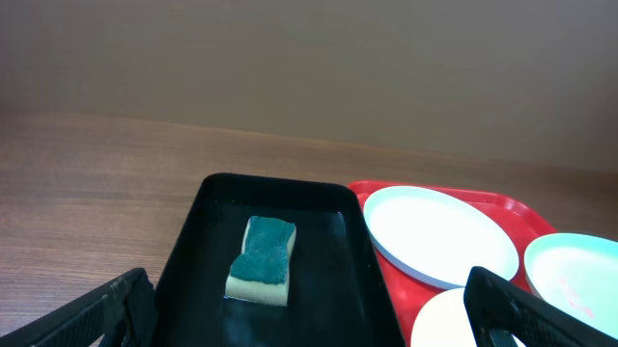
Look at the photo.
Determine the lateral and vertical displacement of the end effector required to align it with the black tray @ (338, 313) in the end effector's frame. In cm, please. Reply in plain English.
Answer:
To line the gripper up with the black tray @ (338, 313) in its own frame, it should move 2.7 cm right and 16.6 cm down.
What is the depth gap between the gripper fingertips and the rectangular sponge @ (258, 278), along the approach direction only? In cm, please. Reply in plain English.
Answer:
Ignoring sideways offset, the rectangular sponge @ (258, 278) is ahead of the fingertips along the tool axis by 13.1 cm.
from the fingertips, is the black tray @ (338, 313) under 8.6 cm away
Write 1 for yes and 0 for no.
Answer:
0
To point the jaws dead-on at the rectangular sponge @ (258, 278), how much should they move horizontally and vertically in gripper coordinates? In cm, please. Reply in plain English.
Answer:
The alignment correction needed for the rectangular sponge @ (258, 278) in gripper coordinates is 4.3 cm left and 12.6 cm down.
